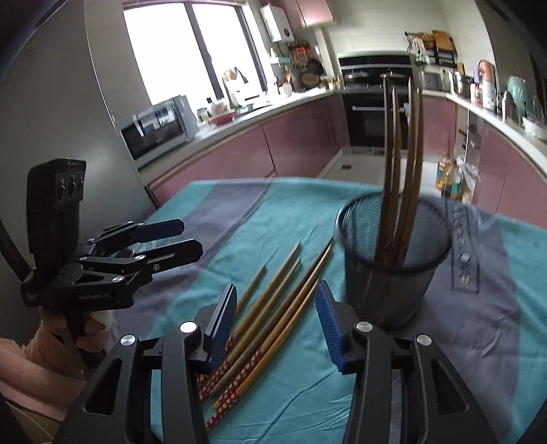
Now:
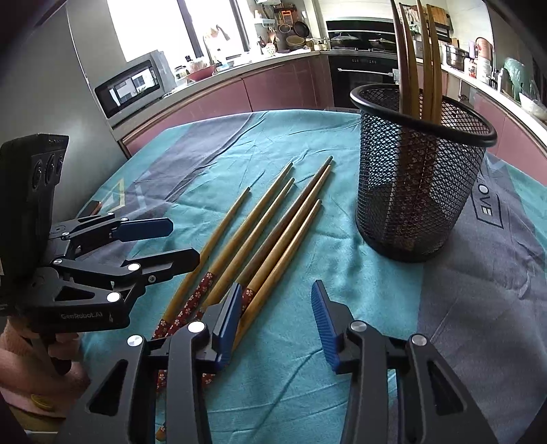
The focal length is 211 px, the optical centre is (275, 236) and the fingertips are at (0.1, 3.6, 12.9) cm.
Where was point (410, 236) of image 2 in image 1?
[385, 306]
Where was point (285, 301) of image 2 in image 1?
[286, 357]
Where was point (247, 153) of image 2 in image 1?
[264, 226]
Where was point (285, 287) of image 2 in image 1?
[286, 348]
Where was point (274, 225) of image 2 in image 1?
[284, 299]
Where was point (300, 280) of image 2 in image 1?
[298, 343]
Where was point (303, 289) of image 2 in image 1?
[300, 349]
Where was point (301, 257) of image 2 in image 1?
[300, 326]
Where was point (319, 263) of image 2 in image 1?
[312, 331]
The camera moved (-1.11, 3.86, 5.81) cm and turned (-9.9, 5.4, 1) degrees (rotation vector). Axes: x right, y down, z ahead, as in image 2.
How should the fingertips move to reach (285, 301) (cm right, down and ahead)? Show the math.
In image 1: (286, 357)
Lens distortion: too large to triangulate
Depth by eye ≈ 12.7 cm
Right of the camera = (x − centre x) × depth ÷ focal length = (285 − 275) × 12.7 ÷ 211 = 0.6 cm
Down from the camera = (y − centre y) × depth ÷ focal length = (301 − 236) × 12.7 ÷ 211 = 3.9 cm
Offset = (right, down, depth) − fingertips = (0.6, 3.9, 12.7) − (0.1, 3.6, 12.9) = (0.5, 0.3, -0.2) cm
Would the fingertips close on that exact spot? yes
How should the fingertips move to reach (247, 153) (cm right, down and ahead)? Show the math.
In image 1: (264, 226)
Lens distortion: too large to triangulate
Depth by eye ≈ 25.8 cm
Right of the camera ≈ -3.7 cm
Down from the camera ≈ -10.9 cm
Offset = (right, down, depth) − fingertips = (-3.7, -10.9, 25.8) − (0.1, 3.6, 12.9) = (-3.8, -14.5, 12.9) cm
Would the fingertips close on that exact spot? no
